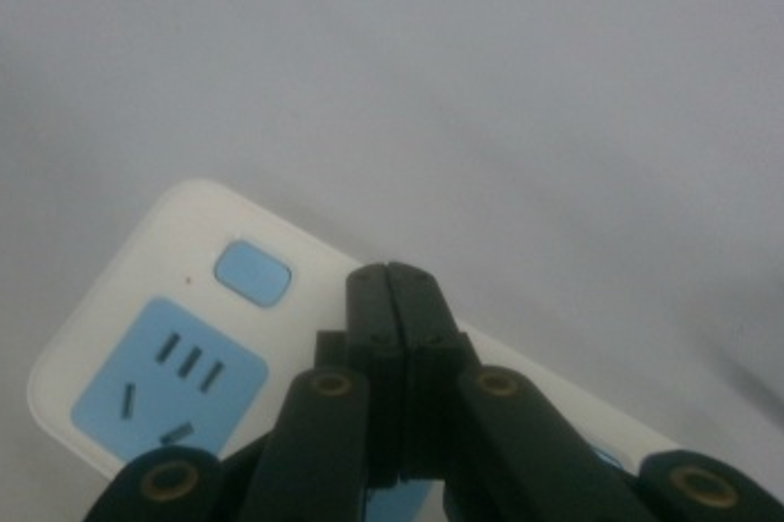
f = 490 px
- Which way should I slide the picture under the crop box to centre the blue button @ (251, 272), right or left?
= right
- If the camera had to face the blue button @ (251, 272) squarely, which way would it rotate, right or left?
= left
